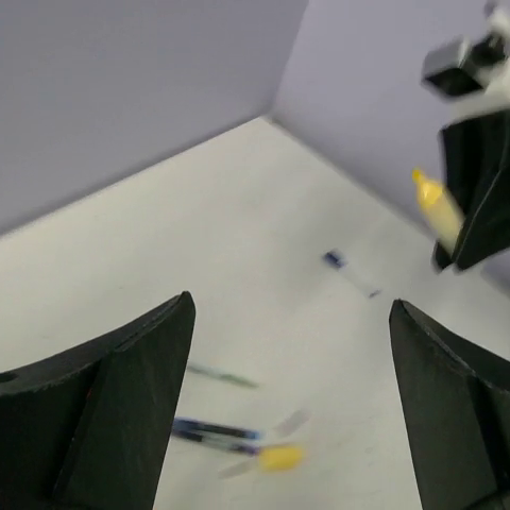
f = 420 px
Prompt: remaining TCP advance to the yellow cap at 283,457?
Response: Looks like 1.5in.

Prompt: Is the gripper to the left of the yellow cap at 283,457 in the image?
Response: no

